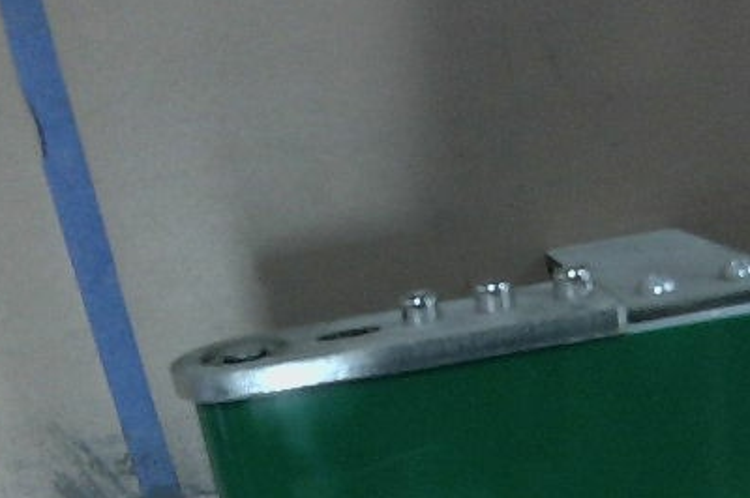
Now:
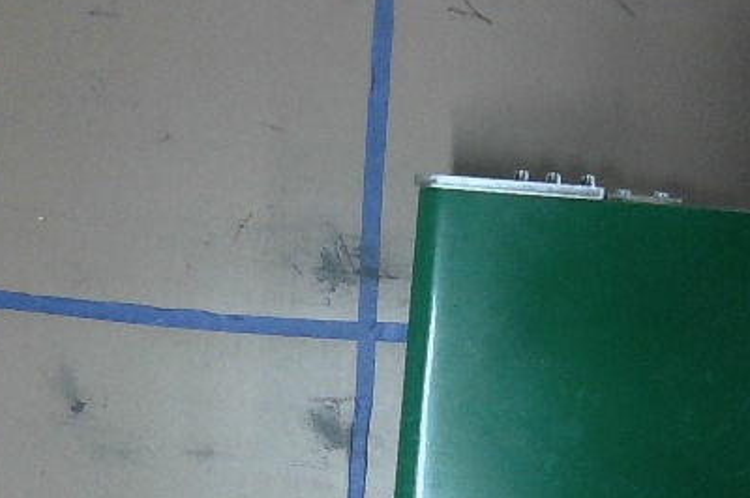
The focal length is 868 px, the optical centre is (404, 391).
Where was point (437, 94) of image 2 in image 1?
[184, 125]
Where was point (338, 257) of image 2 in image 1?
[92, 483]
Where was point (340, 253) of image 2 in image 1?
[93, 475]
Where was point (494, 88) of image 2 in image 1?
[296, 85]
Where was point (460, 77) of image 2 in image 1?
[219, 79]
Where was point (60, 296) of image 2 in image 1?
out of view
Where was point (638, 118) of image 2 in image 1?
[601, 76]
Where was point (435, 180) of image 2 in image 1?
[220, 384]
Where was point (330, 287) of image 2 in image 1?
out of view
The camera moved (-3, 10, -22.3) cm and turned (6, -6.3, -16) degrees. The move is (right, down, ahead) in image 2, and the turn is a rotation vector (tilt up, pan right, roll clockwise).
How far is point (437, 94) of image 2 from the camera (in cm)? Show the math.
Same point in image 1: (184, 125)
Lens distortion: small
Without the rotation = (184, 125) rotated by (-6, 6.3, 16) degrees = (352, 190)
Parallax in y = 190 - 94 = 96 px
Pixels from centre = 190 - 391 = -201 px
Depth = (focal length × move down - pixels from centre × move ahead) / parallax = (868 × 10 - (-201) × (-22.3)) / 96 = (8680 - 4482.3) / 96 = 4197.7 / 96 = 43.7 cm
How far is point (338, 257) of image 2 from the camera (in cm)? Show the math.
Same point in image 1: (92, 483)
Lens distortion: small
Without the rotation = (92, 483) rotated by (-6, 6.3, 16) degrees = (167, 495)
Parallax in y = 495 - 257 = 238 px
Pixels from centre = 495 - 391 = 104 px
Depth = (focal length × move down - pixels from centre × move ahead) / parallax = (868 × 10 - 104 × (-22.3)) / 238 = (8680 - (-2319.2)) / 238 = 10999.2 / 238 = 46.2 cm
